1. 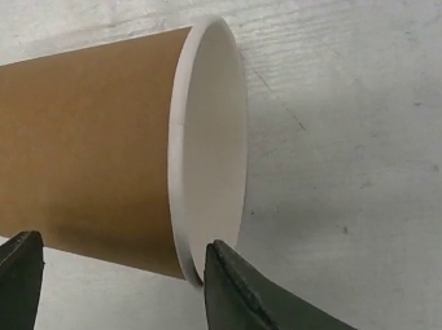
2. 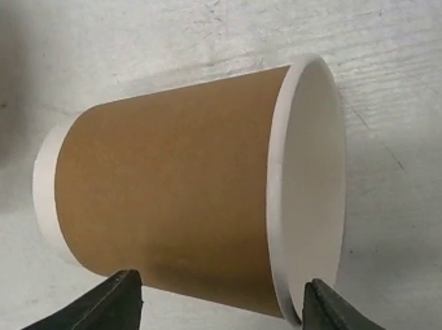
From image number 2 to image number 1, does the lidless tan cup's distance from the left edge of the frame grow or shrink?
shrink

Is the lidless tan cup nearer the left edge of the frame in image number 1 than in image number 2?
yes

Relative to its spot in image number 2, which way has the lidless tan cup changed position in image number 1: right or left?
left

